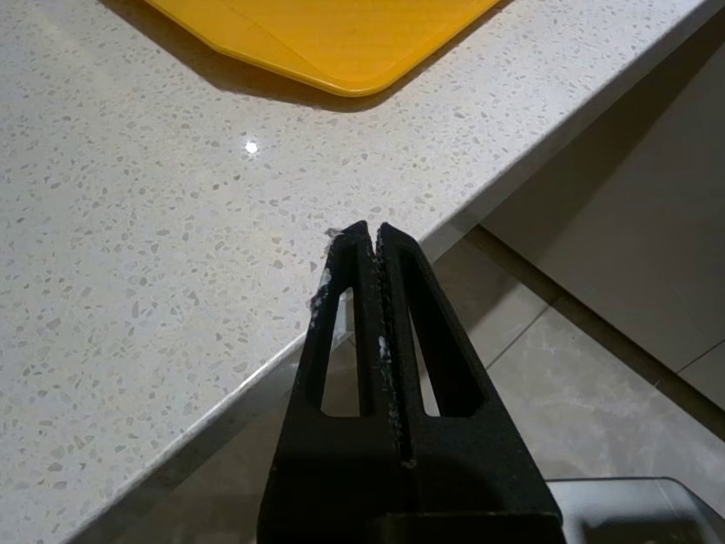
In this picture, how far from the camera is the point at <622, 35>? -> roughly 33.2cm
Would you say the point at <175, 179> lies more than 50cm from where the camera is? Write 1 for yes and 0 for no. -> 0
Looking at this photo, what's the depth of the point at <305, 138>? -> roughly 27.8cm
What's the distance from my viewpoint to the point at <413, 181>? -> roughly 26.7cm
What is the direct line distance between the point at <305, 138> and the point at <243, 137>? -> roughly 3.1cm
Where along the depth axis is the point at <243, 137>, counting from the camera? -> roughly 27.6cm
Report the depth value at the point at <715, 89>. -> roughly 67.1cm
